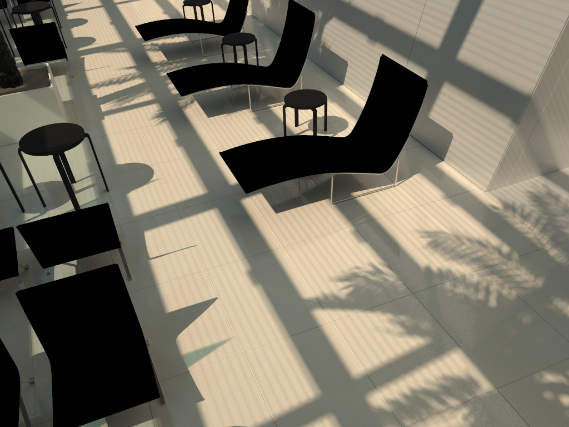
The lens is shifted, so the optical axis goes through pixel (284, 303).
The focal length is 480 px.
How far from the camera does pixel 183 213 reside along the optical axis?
546 centimetres

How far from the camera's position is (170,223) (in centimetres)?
533

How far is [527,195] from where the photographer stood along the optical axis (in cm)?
539

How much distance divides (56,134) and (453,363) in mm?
4674

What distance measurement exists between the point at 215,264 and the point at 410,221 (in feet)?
6.95

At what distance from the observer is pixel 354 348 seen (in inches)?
157

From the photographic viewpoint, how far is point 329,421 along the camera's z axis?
3530 millimetres

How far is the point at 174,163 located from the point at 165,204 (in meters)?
0.94

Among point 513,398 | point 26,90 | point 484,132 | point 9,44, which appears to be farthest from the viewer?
point 9,44

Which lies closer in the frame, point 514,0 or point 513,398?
point 513,398

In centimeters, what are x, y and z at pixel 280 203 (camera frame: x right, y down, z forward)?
(-5, -114, 551)

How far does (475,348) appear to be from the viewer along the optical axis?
155 inches

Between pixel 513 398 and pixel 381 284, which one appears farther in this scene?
pixel 381 284

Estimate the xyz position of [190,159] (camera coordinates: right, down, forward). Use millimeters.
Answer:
(-1222, -1866, 6288)

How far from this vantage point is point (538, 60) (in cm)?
466

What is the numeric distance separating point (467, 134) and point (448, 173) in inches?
18.6

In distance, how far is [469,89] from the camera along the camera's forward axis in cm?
547

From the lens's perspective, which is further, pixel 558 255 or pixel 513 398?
pixel 558 255

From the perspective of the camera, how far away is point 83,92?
8.00 m

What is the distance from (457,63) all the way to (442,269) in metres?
2.67

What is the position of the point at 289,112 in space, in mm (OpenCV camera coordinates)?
(78, -2810, 7126)

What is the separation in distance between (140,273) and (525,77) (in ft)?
14.0

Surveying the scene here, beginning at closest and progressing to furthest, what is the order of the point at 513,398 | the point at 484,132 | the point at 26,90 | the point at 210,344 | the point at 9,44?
1. the point at 513,398
2. the point at 210,344
3. the point at 484,132
4. the point at 26,90
5. the point at 9,44
